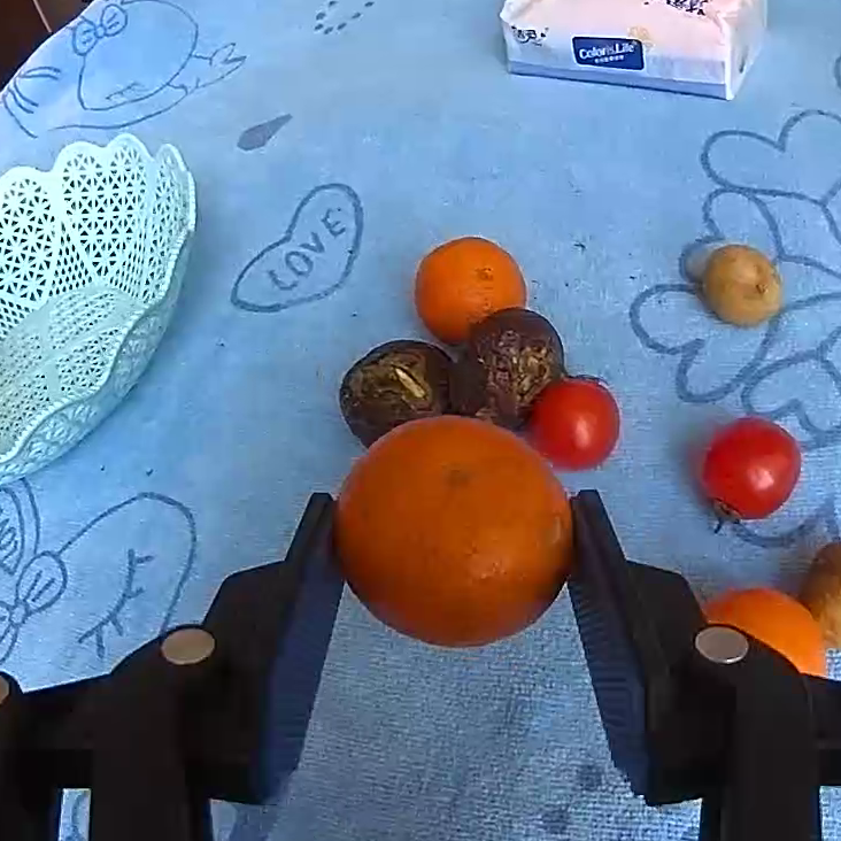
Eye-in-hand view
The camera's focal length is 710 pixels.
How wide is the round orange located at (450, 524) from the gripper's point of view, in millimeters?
It's about 37 millimeters across.
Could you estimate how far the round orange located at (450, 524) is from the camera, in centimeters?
Close to 10.3 centimeters.
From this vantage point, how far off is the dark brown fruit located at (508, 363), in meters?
I'd say 0.208 meters.
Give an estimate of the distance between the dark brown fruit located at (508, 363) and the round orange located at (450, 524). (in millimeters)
About 108 millimeters.
